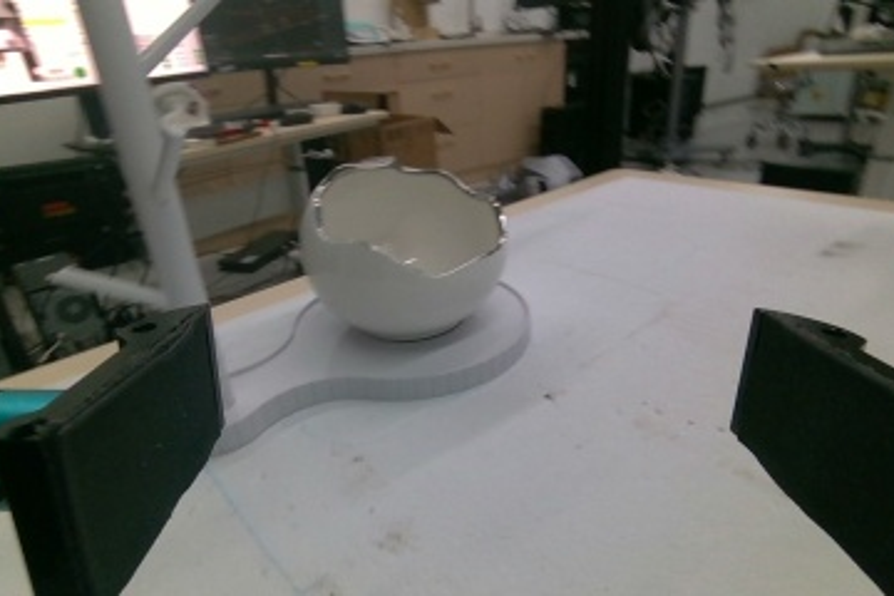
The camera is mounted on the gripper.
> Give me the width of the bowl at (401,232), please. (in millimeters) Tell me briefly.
Edge to edge, the bowl at (401,232) spans 125 millimeters.
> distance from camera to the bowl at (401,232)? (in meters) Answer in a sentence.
Seen from the camera, the bowl at (401,232) lies at a depth of 0.405 meters.
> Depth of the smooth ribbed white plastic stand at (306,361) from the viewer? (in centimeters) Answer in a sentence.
The smooth ribbed white plastic stand at (306,361) is at a depth of 33.9 centimeters.
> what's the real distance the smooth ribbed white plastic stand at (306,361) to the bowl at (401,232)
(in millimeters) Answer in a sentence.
The straight-line distance between the smooth ribbed white plastic stand at (306,361) and the bowl at (401,232) is 125 millimeters.
